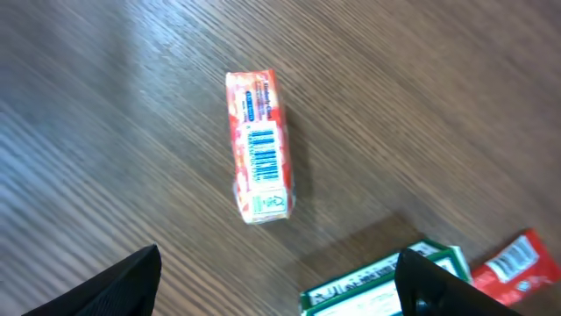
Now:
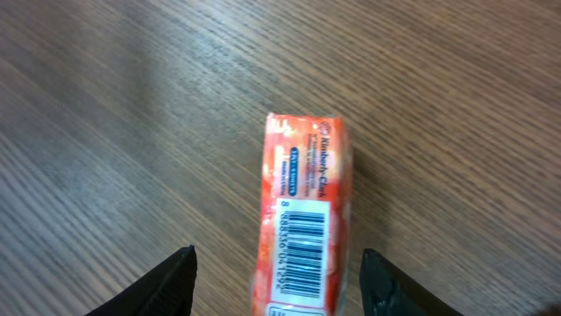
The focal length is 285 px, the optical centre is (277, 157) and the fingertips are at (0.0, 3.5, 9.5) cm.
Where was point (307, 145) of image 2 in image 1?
[255, 88]
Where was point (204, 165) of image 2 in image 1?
[171, 111]
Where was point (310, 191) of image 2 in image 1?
[262, 116]
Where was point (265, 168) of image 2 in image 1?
[230, 107]
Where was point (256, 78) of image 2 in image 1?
[218, 48]
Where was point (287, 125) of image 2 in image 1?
[240, 78]
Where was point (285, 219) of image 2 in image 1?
[250, 137]
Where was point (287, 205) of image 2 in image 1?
[249, 128]
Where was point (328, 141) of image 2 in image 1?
[267, 84]
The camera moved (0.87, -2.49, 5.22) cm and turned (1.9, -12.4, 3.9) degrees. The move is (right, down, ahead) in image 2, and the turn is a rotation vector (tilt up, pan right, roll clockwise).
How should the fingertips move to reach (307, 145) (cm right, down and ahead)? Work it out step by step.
In image 1: (255, 88)
Lens distortion: small
With the camera's turn undone = (255, 88) rotated by (-1.9, 12.4, -3.9) degrees = (313, 97)
Disparity in y = 97 - 145 = -48 px
Pixels from centre = 97 - 157 = -60 px
Depth = (focal length × move down - pixels from centre × move ahead) / disparity = (285 × (-2.49) - (-60) × 5.22) / (-48) = (-709.65 - (-313.2)) / (-48) = -396.45 / (-48) = 8.3 cm
Right of the camera = (x - centre x) × depth / focal length = (307 - 277) × 8.3 / 285 = 0.9 cm
Down from the camera = (y - centre y) × depth / focal length = (145 - 157) × 8.3 / 285 = -0.3 cm
From the fingertips = (right, down, depth) - fingertips = (0.9, -0.3, 8.3) - (0.0, 3.5, 9.5) = (0.9, -3.8, -1.2) cm
Between the fingers? no
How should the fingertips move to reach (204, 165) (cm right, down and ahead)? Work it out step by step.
In image 1: (171, 111)
Lens distortion: small
With the camera's turn undone = (171, 111) rotated by (-1.9, 12.4, -3.9) degrees = (235, 128)
Disparity in y = 128 - 165 = -37 px
Pixels from centre = 128 - 157 = -29 px
Depth = (focal length × move down - pixels from centre × move ahead) / disparity = (285 × (-2.49) - (-29) × 5.22) / (-37) = (-709.65 - (-151.38)) / (-37) = -558.27 / (-37) = 15.1 cm
Right of the camera = (x - centre x) × depth / focal length = (204 - 277) × 15.1 / 285 = -3.9 cm
Down from the camera = (y - centre y) × depth / focal length = (165 - 157) × 15.1 / 285 = 0.4 cm
From the fingertips = (right, down, depth) - fingertips = (-3.9, 0.4, 15.1) - (0.0, 3.5, 9.5) = (-3.9, -3.1, 5.6) cm
Between the fingers? no
